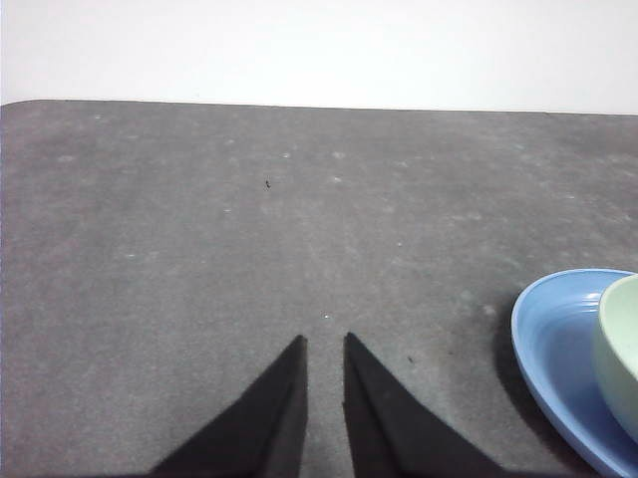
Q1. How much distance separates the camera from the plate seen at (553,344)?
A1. That's 302 millimetres.

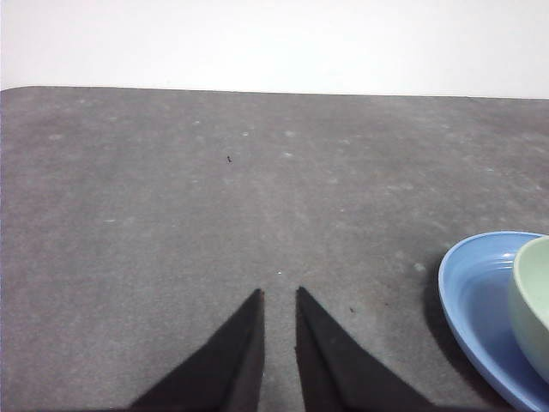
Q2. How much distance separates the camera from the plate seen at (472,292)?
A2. That's 304 millimetres.

